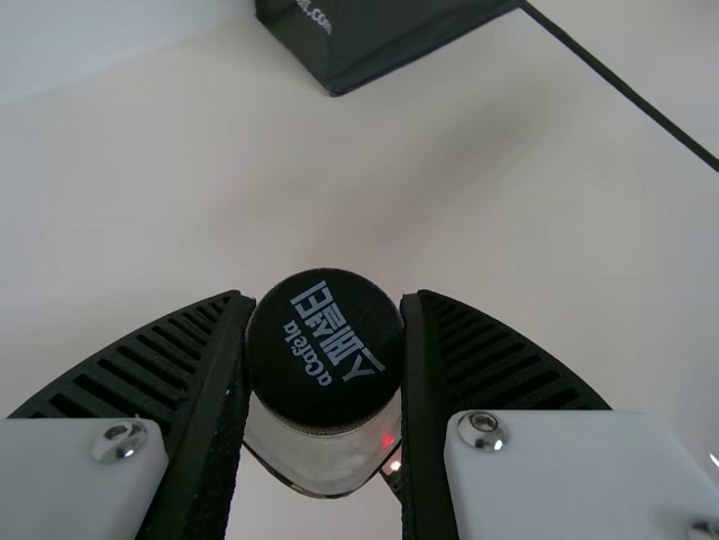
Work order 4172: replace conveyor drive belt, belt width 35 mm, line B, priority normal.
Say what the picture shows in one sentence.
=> A two-fingered gripper is holding a clear container with a printed black lid above a pale surface.
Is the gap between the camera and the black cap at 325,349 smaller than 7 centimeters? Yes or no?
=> no
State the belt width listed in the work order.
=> 35 mm
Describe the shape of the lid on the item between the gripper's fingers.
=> The lid is round, with a flat top.
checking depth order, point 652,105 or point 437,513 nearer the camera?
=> point 437,513
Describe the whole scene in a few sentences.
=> A gripper with two black ribbed fingers holds a clear container with a black lid that has white lettering on it. Below is a plain, pale surface. A dark object with white lettering lies near the top edge, and a thin dark strip runs off to the right.
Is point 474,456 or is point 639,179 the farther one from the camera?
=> point 639,179
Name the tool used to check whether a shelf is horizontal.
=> A spirit level
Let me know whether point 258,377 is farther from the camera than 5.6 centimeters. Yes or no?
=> yes
